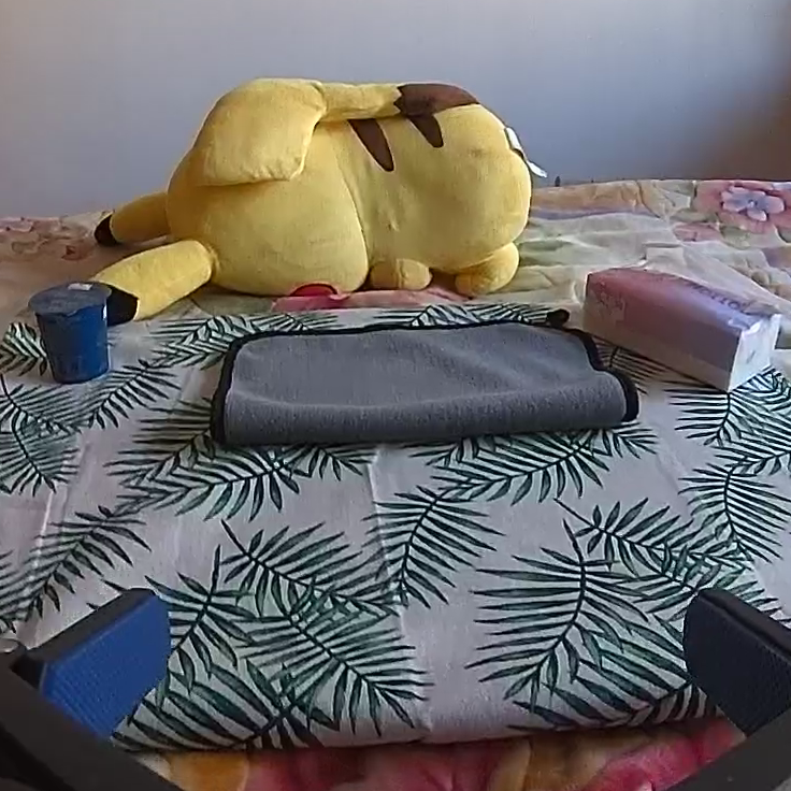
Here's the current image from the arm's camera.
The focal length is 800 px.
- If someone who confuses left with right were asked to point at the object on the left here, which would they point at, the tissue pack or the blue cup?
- The tissue pack.
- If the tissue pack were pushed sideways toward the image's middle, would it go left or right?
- Left.
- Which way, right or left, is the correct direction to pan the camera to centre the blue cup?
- Left.
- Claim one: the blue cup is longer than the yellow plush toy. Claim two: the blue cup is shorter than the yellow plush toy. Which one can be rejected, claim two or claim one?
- Claim one.
